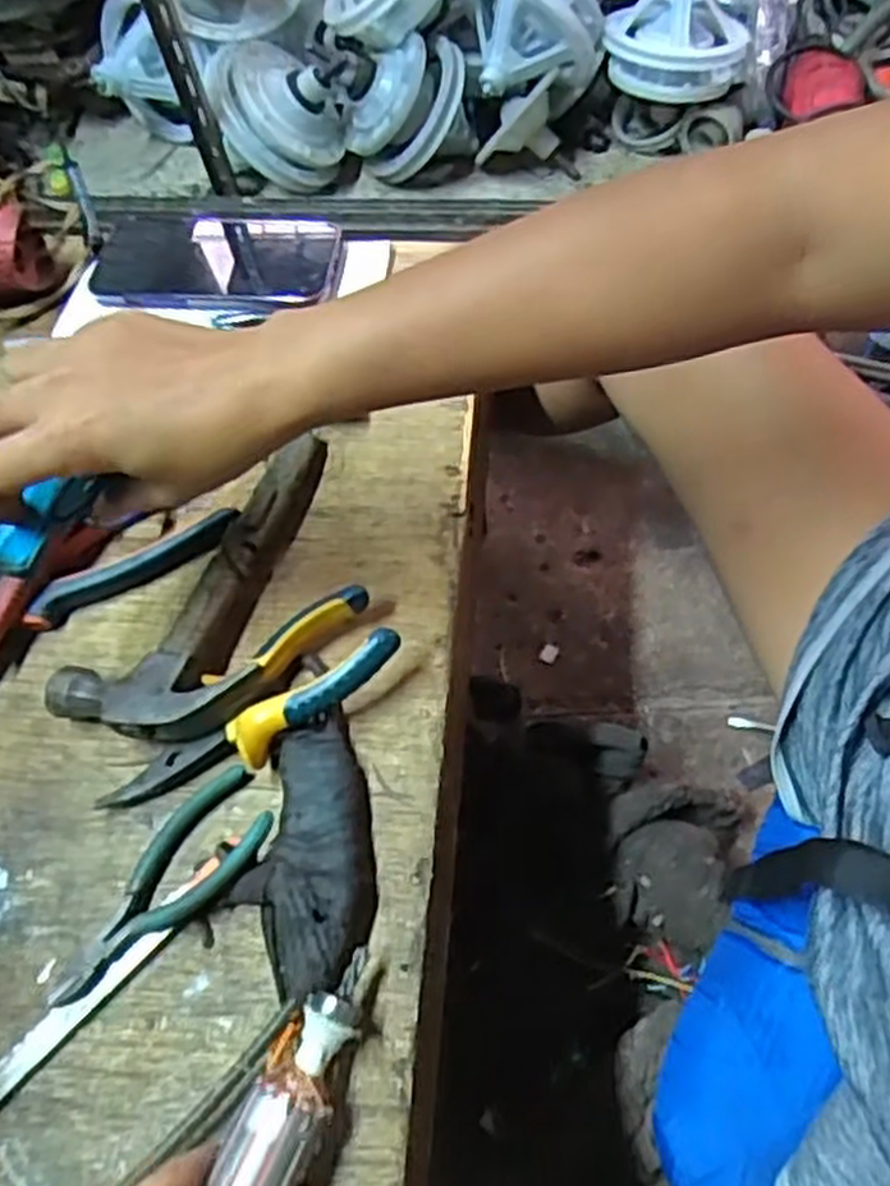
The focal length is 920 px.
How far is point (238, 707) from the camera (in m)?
0.444
